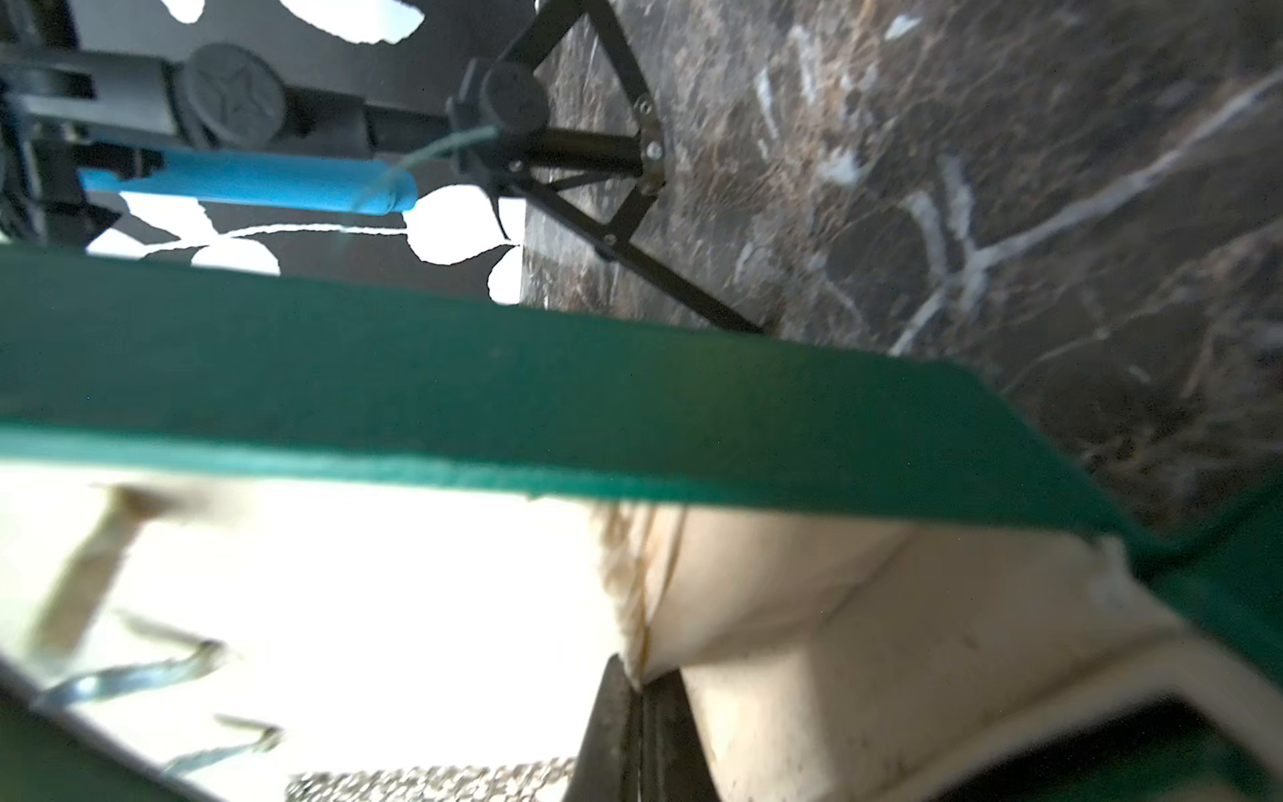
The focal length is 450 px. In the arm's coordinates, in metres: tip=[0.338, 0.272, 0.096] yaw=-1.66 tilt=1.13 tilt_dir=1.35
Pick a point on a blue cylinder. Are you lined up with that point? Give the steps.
Blue cylinder: pixel (224, 176)
Spot straight below the gripper: (902, 557)
Offset right in the image ≈ -0.218 m
Offset up in the image ≈ 0.105 m
Image right, in the arm's axes = (cos(yaw), sin(yaw)) = (cos(-1.66), sin(-1.66)) = (-0.089, -0.996)
Image up, in the arm's axes = (-sin(yaw), cos(yaw)) = (0.996, -0.089)
Move = offset right × image right + offset up × image up = -0.218 × (-0.089, -0.996) + 0.105 × (0.996, -0.089) = (0.124, 0.208) m
New position = tip + move = (0.338, 0.272) + (0.124, 0.208) = (0.462, 0.480) m
Length of the move = √(0.124² + 0.208²) = 0.242 m
Lined up (within 0.02 m)? 0.242 ≥ 0.02, so no
